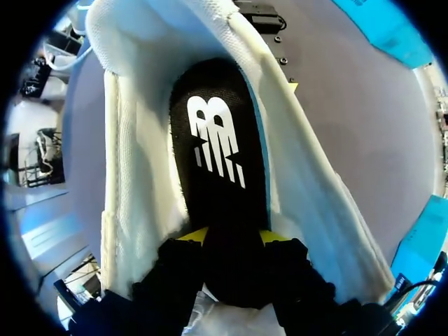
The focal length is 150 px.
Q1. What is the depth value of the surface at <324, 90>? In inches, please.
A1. 4.5 inches

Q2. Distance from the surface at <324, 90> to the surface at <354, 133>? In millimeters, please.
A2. 57 millimeters

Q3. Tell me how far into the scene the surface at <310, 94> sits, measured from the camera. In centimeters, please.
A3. 11.5 centimeters

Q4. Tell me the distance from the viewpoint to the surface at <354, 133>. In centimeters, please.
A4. 11.6 centimeters

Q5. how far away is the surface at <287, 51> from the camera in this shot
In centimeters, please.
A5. 11.0 centimeters

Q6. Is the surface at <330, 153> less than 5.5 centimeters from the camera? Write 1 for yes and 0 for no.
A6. 0

